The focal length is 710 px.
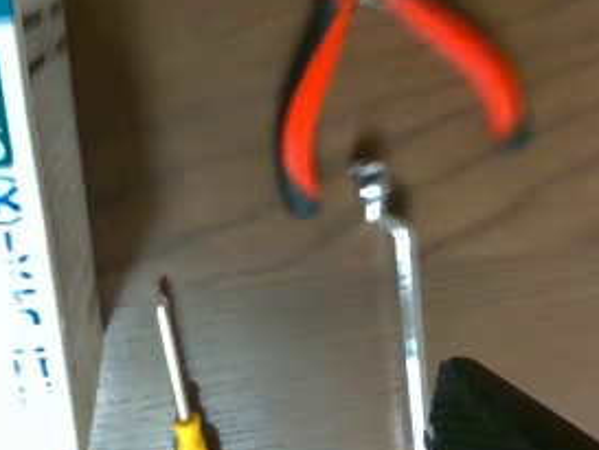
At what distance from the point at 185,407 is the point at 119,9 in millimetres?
149

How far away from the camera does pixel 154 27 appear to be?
0.225 m

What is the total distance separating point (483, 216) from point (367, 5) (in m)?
0.088

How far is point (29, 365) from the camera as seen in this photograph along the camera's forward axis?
0.578 ft

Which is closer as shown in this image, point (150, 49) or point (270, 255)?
point (150, 49)

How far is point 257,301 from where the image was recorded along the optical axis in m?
0.267

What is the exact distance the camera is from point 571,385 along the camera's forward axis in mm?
303

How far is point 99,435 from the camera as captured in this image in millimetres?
277

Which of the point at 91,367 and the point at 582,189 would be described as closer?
the point at 91,367

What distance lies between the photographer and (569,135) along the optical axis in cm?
26.4

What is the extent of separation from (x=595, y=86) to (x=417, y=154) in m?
0.064

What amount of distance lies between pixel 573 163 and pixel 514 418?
8.08 inches

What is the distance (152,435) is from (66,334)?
114mm

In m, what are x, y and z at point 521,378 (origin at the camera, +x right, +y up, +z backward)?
(0.083, -0.058, -0.298)

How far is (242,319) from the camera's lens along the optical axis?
26.9cm

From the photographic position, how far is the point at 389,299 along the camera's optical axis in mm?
276

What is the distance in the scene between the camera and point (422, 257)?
27.2 centimetres

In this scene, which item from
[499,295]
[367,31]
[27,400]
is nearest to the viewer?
[27,400]

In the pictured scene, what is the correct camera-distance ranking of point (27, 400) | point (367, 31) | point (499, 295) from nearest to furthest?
1. point (27, 400)
2. point (367, 31)
3. point (499, 295)

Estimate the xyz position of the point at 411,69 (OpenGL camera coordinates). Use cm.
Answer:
(3.7, 5.3, -24.6)

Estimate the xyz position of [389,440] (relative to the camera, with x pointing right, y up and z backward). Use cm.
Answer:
(3.4, -8.4, -29.9)

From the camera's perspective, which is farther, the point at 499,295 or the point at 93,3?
the point at 499,295
